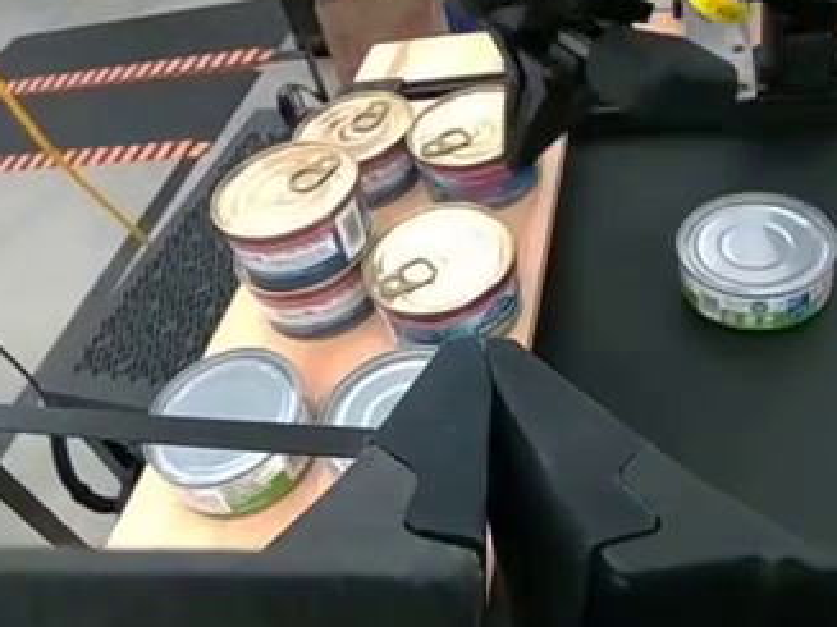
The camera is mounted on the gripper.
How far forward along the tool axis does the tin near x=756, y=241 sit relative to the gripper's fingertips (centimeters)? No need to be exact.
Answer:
The tin near x=756, y=241: 35 cm.
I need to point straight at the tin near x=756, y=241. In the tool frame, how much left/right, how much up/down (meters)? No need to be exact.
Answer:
Shift 0.19 m to the right and 0.10 m down.
